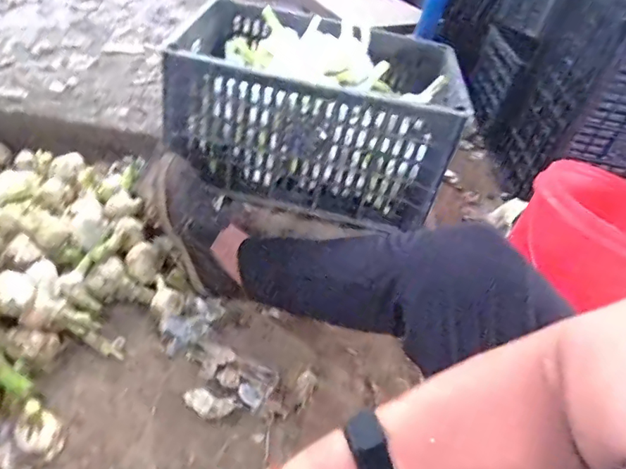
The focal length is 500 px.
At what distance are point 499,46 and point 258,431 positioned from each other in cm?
101.3

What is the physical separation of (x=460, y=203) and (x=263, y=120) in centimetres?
57.9

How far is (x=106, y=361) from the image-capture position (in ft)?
2.206

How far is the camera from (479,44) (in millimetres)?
1283

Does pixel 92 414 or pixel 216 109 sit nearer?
pixel 92 414

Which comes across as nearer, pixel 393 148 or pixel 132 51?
pixel 393 148

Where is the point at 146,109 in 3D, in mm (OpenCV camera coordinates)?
(-336, -252, 988)

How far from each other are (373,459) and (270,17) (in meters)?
0.703

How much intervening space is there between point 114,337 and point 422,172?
50.6 centimetres

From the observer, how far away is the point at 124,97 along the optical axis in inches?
40.48

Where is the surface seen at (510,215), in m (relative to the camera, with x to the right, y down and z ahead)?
(0.424, -0.042, 1.093)

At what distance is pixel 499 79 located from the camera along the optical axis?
4.075 ft

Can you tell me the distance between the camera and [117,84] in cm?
106.7

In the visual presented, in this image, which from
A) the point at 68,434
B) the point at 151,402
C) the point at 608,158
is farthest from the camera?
the point at 608,158

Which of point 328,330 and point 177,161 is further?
point 328,330

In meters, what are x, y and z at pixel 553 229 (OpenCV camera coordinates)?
(0.360, -0.007, 0.768)

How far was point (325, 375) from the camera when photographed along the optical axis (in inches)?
27.89

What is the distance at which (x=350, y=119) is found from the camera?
707 mm

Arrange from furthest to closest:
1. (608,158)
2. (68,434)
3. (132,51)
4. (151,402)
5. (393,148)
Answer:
(132,51), (608,158), (393,148), (151,402), (68,434)

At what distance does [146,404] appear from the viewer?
644 mm

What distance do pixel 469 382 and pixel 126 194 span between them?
2.081 ft

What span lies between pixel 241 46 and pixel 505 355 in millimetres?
675

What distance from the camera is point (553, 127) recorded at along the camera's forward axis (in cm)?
101.8
